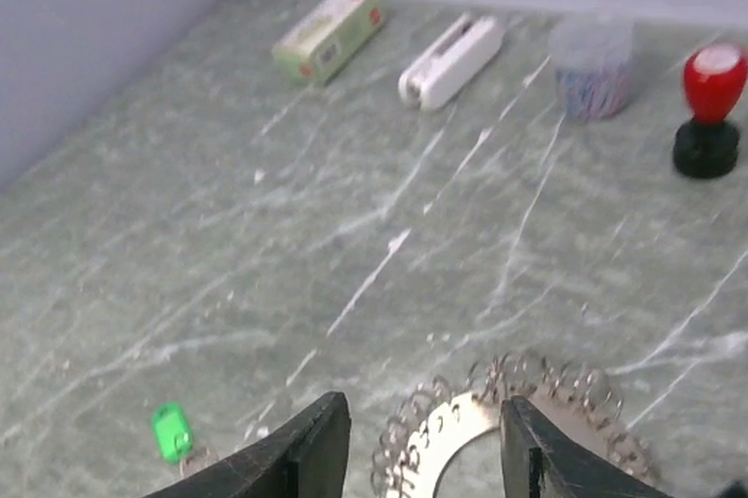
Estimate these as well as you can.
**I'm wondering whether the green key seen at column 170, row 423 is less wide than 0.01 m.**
no

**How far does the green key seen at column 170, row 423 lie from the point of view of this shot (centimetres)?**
37.9 cm

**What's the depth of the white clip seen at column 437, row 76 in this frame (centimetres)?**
47.3 cm

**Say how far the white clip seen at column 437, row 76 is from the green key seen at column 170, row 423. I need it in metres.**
0.341 m

